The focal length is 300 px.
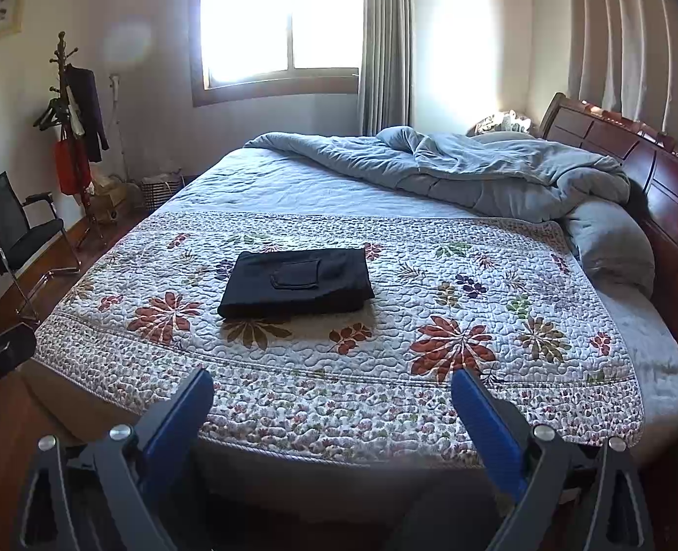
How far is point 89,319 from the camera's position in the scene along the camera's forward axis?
22.00 inches

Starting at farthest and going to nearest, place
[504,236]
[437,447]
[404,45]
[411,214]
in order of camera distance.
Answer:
1. [404,45]
2. [411,214]
3. [504,236]
4. [437,447]

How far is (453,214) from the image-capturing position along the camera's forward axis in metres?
1.02

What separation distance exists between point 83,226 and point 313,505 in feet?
8.56

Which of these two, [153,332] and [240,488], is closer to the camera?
[240,488]

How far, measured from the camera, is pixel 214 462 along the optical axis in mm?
418

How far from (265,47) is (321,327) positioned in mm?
2383

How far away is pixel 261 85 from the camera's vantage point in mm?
1977

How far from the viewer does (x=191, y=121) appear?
2.14 metres

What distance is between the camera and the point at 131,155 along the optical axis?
2.27 meters

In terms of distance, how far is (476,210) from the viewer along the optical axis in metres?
1.02

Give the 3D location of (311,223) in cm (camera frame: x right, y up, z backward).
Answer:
(-8.9, 17.0, -98.3)

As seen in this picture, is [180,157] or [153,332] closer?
[153,332]

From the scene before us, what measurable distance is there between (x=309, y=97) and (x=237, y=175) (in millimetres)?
1135

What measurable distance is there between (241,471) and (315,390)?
0.20m

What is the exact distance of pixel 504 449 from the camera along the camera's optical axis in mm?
66

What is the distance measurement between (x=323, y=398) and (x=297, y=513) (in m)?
0.33

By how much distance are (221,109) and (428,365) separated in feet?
8.12

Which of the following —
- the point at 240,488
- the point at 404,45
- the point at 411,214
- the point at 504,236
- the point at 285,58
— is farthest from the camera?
the point at 285,58

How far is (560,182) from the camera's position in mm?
849

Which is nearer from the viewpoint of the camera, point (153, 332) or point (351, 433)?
point (351, 433)

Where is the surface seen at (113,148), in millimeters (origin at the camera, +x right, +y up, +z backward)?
(-2110, 1231, -2059)

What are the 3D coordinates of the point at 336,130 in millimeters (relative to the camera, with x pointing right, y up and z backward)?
(-17, 1139, -2174)
